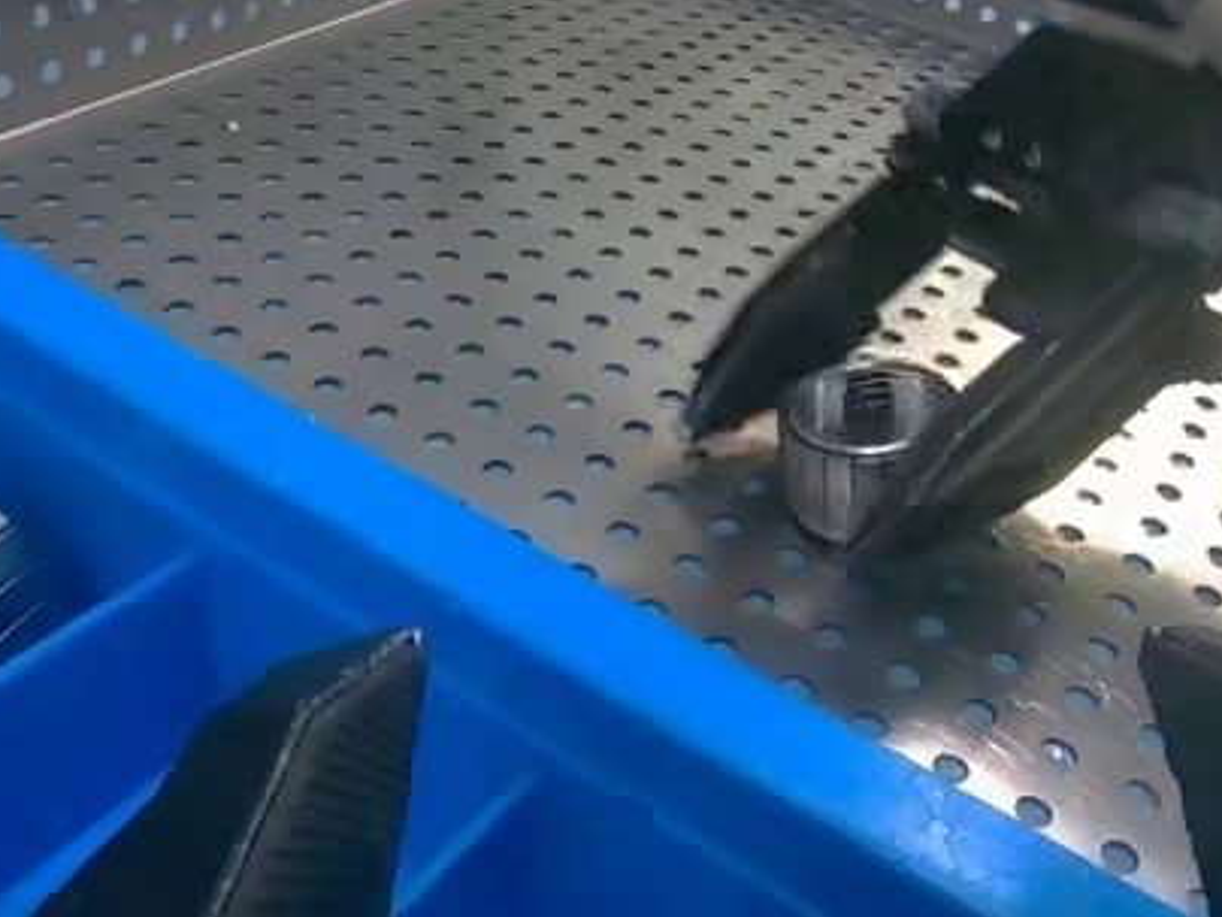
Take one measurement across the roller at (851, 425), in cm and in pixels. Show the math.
Physical size ~ 3.6 cm
Endpoints: (796, 518), (888, 365)
Apparent size = sqrt((888 - 796)**2 + (518 - 365)**2) = 179 px
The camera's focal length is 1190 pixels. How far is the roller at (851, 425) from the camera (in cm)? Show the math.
Distance = focal length * physical size / apparent size = 1190 * 3.6 / 179 = 23.9 cm
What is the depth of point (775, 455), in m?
0.26
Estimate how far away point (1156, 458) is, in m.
0.28
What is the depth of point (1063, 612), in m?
0.24
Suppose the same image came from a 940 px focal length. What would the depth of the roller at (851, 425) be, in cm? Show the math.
Distance = focal length * physical size / apparent size = 940 * 3.6 / 179 = 18.9 cm
